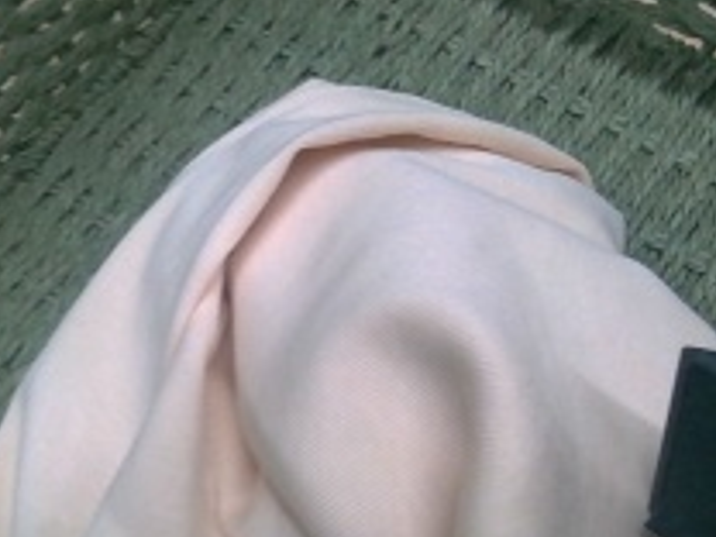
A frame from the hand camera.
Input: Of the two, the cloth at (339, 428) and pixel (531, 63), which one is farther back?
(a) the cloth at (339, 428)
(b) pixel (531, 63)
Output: b
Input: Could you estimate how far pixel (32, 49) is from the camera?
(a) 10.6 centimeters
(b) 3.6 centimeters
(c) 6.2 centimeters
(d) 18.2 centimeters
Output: d
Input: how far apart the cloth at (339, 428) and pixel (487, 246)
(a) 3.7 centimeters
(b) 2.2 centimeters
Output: a
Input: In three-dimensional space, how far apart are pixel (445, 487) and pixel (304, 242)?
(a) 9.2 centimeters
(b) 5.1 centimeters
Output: b
